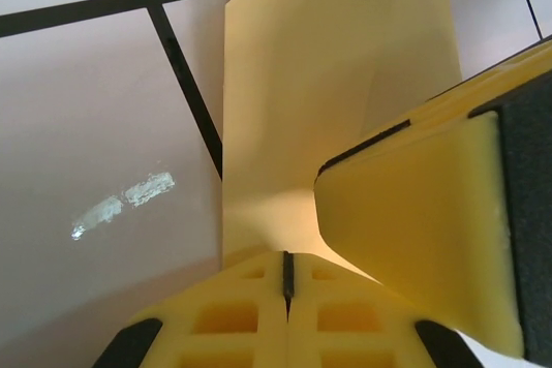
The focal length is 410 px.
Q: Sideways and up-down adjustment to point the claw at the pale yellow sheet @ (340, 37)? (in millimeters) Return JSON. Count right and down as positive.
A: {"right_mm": 16, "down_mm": -41}
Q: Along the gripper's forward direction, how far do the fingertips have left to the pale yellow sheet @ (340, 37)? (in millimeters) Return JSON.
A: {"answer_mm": 55}
